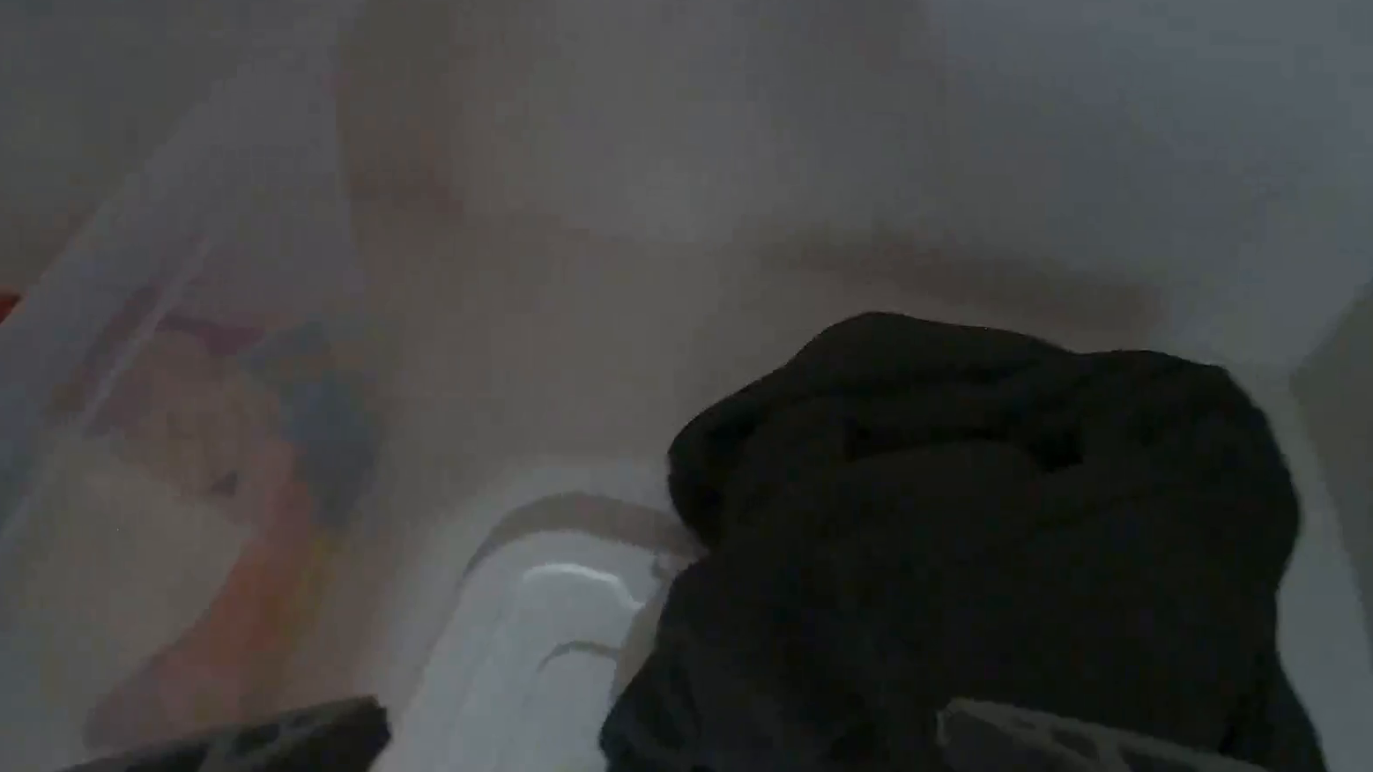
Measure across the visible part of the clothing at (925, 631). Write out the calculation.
Real size ≈ 22.2 cm
Endpoints: (669, 594), (1288, 685)
Size in pixels = √((1288 - 669)² + (685 - 594)²) = 626 px
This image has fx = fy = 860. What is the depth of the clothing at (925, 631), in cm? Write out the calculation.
Depth = focal length · real size / size in pixels = 860 · 22.2 / 626 = 30.5 cm
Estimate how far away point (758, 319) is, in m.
0.506
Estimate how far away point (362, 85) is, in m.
0.478
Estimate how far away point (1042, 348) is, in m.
0.389
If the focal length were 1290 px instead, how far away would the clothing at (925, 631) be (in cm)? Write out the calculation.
Depth = focal length · real size / size in pixels = 1290 · 22.2 / 626 = 45.7 cm
